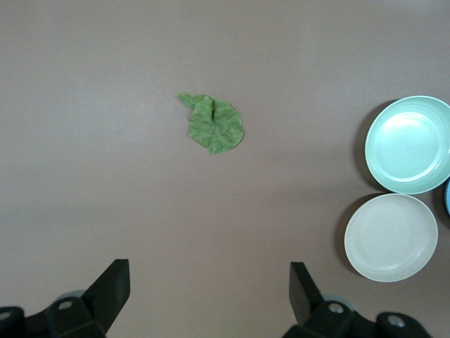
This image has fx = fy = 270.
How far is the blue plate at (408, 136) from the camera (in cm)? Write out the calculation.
True span ~ 19.5 cm
Opposite edges: (407, 97), (407, 193)
Span in the image = 193 - 97 = 96 px
Distance = focal length * true span / span in the image = 270 * 19.5 / 96 = 54.8 cm
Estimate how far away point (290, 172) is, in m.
0.575
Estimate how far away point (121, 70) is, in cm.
54.3
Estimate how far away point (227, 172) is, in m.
0.575
